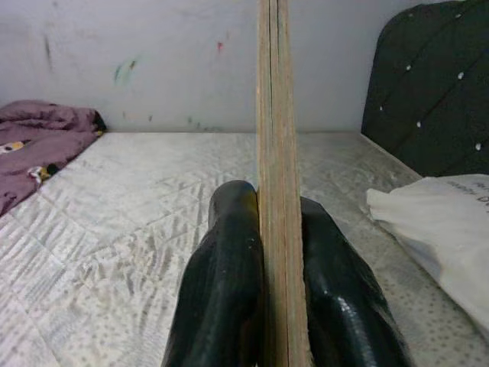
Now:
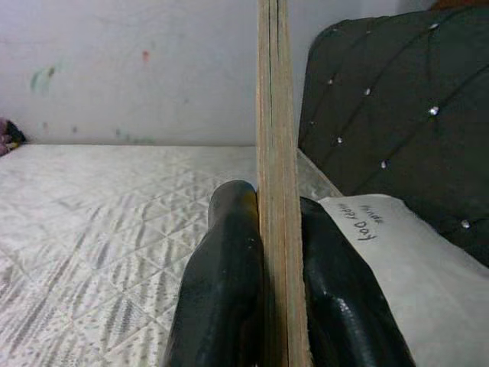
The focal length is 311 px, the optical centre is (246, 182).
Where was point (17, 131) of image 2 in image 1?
[101, 120]
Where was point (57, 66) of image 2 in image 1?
[138, 59]
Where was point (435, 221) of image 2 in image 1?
out of view
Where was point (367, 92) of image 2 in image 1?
[460, 76]
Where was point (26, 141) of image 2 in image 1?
[107, 129]
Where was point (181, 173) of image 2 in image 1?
hidden
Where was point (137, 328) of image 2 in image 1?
hidden
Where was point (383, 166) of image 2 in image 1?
[478, 148]
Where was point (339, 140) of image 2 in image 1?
[418, 124]
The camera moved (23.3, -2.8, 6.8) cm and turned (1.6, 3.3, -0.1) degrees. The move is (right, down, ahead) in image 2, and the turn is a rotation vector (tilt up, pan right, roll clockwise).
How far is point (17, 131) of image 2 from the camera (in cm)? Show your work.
Match in image 1: (101, 120)
Lens distortion: small
Without the rotation = (101, 120) rotated by (-1.6, -3.3, 0.1) degrees = (80, 127)
Shift in x = 80 - 17 = 63 px
Pixels from centre = 80 - 246 = -166 px
Depth = (focal length * move right - pixels from centre * move ahead) / shift = (311 * 23.3 - (-166) * 6.8) / 63 = (7246.3 - (-1128.8)) / 63 = 8375.1 / 63 = 132.9 cm
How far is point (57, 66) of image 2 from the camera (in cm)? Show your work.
Match in image 1: (138, 59)
Lens distortion: small
Without the rotation = (138, 59) rotated by (-1.6, -3.3, 0.1) degrees = (119, 66)
Shift in x = 119 - 57 = 62 px
Pixels from centre = 119 - 246 = -127 px
Depth = (focal length * move right - pixels from centre * move ahead) / shift = (311 * 23.3 - (-127) * 6.8) / 62 = (7246.3 - (-863.6)) / 62 = 8109.9 / 62 = 130.8 cm
